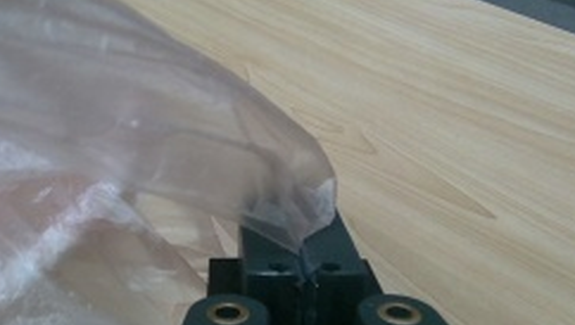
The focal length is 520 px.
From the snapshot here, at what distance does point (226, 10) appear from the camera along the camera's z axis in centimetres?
40.4

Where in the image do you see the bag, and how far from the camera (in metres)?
[293,207], 0.108 metres

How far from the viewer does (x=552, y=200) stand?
0.944 ft

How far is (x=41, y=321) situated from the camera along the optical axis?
195 millimetres

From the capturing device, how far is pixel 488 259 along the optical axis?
0.26 meters

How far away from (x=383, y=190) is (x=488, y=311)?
0.08 m

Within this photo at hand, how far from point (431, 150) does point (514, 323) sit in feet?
0.36

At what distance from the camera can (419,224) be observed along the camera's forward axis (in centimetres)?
27.4

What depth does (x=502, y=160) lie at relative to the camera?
307 mm

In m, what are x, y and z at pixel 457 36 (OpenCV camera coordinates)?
(0.119, -0.089, 0.386)

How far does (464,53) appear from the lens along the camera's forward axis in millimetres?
374

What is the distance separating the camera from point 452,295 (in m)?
0.25

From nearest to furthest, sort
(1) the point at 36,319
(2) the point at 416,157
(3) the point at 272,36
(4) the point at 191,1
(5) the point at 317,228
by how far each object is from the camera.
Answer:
(5) the point at 317,228
(1) the point at 36,319
(2) the point at 416,157
(3) the point at 272,36
(4) the point at 191,1

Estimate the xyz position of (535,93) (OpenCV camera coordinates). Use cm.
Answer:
(15.6, -4.3, 34.7)

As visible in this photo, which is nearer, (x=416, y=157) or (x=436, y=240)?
(x=436, y=240)

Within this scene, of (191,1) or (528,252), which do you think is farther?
(191,1)

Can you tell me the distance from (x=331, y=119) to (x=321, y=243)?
239 mm

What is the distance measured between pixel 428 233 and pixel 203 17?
239 millimetres
